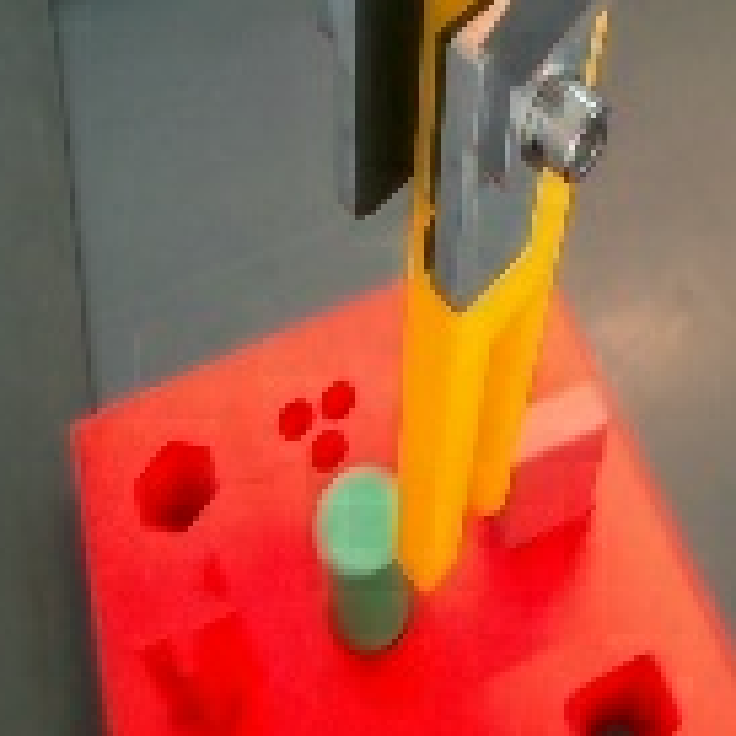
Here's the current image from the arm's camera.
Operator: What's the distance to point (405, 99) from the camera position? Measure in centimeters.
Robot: 13.9 cm.
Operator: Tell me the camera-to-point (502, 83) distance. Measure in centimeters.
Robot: 10.6 cm.
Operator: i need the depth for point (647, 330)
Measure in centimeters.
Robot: 44.9 cm.
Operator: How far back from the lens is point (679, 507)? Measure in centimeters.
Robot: 40.0 cm.
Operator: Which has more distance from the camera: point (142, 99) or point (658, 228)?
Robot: Point (142, 99).
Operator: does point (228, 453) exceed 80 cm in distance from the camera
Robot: No.
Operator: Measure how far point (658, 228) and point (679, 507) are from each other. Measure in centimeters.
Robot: 13.8 cm.
